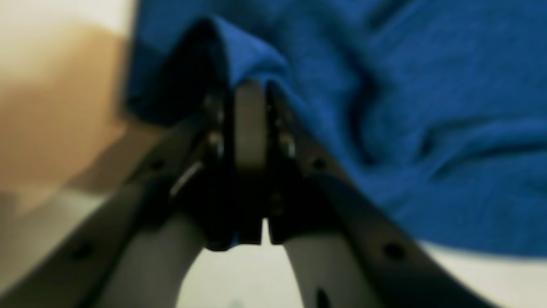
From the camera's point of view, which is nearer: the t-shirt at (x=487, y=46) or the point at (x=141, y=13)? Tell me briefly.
That's the point at (x=141, y=13).
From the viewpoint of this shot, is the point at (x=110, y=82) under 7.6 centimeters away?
No
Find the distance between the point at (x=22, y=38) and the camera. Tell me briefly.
About 14.9 centimeters.
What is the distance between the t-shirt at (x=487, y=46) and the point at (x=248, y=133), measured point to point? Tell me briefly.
Best guess: 16.0 centimeters.
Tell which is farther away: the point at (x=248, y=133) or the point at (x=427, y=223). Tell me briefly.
That's the point at (x=427, y=223).
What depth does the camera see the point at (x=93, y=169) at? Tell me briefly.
Looks like 16.3 centimeters.
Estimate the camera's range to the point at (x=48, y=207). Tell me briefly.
It's roughly 16.0 centimeters from the lens.
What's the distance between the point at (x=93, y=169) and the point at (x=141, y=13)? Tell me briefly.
7.2 centimeters
